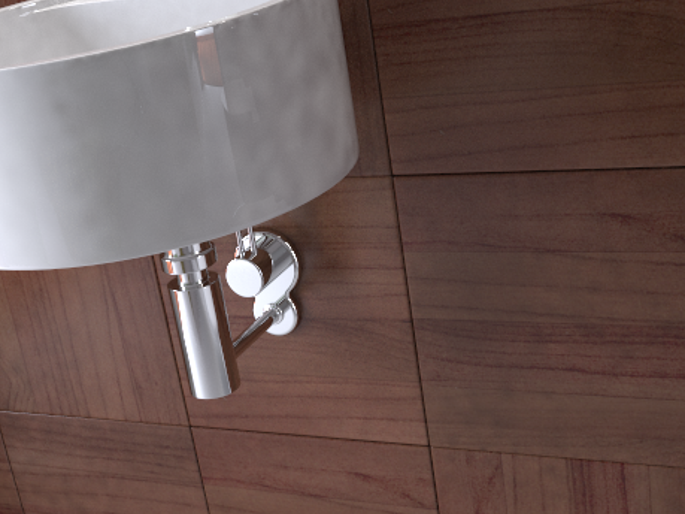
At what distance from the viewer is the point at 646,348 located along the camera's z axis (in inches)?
52.8

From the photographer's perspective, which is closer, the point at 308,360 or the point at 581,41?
the point at 581,41

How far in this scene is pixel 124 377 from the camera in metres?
1.64

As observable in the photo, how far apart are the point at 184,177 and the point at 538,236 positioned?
433 mm

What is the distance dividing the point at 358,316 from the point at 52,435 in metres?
0.52

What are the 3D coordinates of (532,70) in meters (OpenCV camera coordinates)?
(0.17, -0.17, 1.28)

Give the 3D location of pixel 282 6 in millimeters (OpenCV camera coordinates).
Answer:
(-49, -199, 1080)

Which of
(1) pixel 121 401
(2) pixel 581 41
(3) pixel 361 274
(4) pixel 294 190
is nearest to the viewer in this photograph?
(4) pixel 294 190

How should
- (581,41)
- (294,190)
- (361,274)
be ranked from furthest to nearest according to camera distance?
(361,274) > (581,41) > (294,190)

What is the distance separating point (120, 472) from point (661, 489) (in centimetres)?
70

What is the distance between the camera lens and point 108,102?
40.1 inches

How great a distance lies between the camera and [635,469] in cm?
140

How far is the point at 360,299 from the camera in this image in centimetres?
146

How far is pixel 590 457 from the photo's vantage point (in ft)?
4.64

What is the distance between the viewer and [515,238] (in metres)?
1.35

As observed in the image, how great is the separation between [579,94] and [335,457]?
1.72ft

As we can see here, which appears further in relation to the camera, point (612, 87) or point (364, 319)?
point (364, 319)

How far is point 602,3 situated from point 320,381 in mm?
527

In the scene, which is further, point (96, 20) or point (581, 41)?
point (96, 20)

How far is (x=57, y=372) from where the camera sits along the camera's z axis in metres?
1.68

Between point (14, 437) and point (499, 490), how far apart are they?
27.0 inches

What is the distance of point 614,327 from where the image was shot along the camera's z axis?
1.35 metres

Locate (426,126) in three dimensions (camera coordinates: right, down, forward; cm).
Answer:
(8, -13, 135)
